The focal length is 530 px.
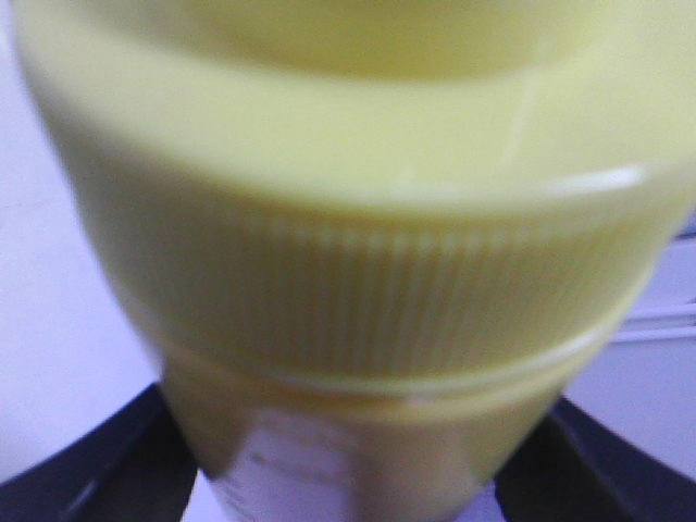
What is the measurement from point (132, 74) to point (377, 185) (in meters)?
0.08

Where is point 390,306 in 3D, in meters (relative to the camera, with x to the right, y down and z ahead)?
(0.010, 0.013, 0.116)

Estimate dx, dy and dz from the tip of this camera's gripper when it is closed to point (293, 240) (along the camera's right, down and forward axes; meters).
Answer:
(-0.016, -0.034, 0.017)

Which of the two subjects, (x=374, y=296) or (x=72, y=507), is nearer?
(x=72, y=507)

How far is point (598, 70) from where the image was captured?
18.5 cm

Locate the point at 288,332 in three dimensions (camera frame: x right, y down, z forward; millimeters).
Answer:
(-12, 19, 119)

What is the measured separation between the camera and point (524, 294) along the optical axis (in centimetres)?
14.8

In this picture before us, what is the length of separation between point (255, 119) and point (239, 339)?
64 millimetres

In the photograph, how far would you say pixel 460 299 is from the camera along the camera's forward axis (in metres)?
0.13

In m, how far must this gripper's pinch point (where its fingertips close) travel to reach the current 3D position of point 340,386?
0.02

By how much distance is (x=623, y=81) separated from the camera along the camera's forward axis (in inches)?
6.92

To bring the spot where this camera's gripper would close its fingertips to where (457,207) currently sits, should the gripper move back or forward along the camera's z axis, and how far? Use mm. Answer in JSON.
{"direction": "forward", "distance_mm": 23}

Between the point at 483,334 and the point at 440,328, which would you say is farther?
the point at 483,334

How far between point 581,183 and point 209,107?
0.379ft

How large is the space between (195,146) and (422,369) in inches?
3.56

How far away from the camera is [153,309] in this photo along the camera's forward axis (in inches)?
4.69

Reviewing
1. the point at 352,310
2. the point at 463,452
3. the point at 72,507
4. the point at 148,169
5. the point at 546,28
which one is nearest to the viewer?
the point at 72,507

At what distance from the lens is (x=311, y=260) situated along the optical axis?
131mm

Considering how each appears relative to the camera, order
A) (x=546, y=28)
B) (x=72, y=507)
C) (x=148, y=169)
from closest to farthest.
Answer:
(x=72, y=507) < (x=148, y=169) < (x=546, y=28)

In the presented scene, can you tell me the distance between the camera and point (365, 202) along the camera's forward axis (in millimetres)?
132

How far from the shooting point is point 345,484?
0.10 m

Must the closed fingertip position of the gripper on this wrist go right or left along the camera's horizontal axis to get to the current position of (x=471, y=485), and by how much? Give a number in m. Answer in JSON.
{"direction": "right", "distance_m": 0.020}

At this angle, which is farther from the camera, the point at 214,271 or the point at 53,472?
the point at 214,271

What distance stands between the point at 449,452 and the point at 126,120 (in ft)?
0.40

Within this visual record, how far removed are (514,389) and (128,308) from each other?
8.6cm

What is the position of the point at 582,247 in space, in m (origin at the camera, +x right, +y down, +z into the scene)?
(0.073, 0.000, 0.166)

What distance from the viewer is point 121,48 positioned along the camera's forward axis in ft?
0.44
